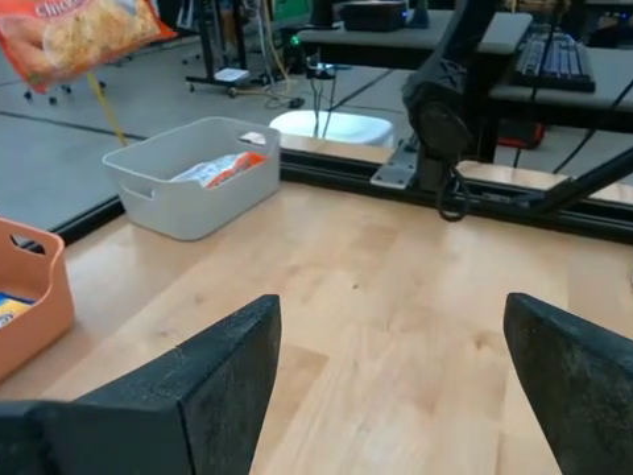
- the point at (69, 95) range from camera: 429.6 cm
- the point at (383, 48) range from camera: 91.3 cm
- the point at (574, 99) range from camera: 74.0 cm
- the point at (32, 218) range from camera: 233.8 cm
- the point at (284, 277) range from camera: 44.9 cm
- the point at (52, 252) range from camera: 38.7 cm
